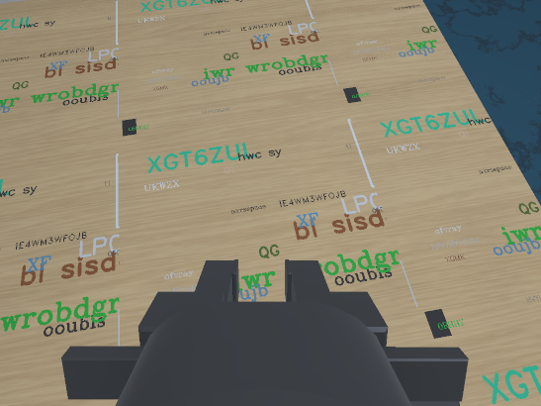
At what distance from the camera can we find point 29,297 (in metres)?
0.264

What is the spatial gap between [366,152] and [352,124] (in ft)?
0.105

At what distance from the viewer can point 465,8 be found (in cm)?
160.1

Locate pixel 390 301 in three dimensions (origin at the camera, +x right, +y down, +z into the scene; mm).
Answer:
(87, 72, 270)

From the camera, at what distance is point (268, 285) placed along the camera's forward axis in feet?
0.895

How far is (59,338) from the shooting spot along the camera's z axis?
25.2cm

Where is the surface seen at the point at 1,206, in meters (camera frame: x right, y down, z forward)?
(-0.228, 0.003, 0.296)

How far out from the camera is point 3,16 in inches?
15.73

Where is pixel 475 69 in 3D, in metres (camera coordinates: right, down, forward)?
(0.791, -0.515, 1.443)

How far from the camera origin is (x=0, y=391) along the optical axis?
236 millimetres

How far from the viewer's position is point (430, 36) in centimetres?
39.4

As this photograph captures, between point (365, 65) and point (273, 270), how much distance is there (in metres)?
0.234

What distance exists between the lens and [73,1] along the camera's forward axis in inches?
16.23

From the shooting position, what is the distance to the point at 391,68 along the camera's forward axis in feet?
1.222
